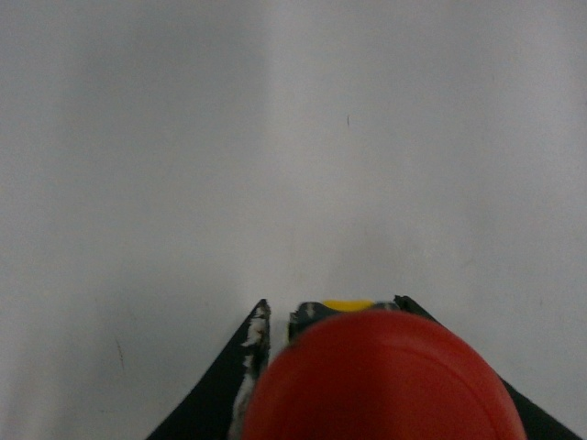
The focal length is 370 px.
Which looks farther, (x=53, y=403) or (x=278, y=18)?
(x=278, y=18)

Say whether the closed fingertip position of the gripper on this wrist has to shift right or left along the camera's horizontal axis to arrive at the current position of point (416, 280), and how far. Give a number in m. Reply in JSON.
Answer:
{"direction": "right", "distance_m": 0.026}

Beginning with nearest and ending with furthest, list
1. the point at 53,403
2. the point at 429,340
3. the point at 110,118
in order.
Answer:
the point at 429,340, the point at 53,403, the point at 110,118

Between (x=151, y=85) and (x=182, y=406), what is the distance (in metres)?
0.11

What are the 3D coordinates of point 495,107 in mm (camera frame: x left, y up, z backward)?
(-67, 42, -127)

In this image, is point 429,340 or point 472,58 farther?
point 472,58

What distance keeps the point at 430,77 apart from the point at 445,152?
29mm

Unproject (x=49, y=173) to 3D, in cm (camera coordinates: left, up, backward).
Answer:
(8.2, 1.8, -12.0)

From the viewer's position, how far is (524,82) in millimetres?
129

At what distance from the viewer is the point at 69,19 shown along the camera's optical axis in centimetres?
13.3

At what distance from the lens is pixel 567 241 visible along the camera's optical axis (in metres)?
0.12

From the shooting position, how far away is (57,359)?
4.20 inches

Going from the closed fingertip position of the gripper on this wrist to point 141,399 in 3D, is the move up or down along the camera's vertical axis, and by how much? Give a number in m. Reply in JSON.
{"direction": "down", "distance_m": 0.025}

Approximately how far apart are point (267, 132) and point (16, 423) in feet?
0.36

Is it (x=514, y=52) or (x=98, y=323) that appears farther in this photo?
(x=514, y=52)

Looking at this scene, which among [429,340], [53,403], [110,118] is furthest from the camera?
[110,118]

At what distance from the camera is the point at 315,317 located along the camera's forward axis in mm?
83

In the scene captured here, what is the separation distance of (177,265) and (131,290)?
1.5 cm

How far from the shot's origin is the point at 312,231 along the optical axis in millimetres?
115

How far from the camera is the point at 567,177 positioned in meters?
0.12

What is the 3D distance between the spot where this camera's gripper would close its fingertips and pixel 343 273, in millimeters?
14

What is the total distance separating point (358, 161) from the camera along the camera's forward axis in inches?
4.76

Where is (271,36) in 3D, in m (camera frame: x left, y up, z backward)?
(0.010, 0.069, -0.131)

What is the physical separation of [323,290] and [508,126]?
0.09 metres

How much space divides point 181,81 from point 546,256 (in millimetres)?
133

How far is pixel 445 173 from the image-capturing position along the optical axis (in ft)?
0.40

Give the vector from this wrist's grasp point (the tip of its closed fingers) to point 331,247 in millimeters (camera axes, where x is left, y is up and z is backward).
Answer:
(-1, 17, -13)
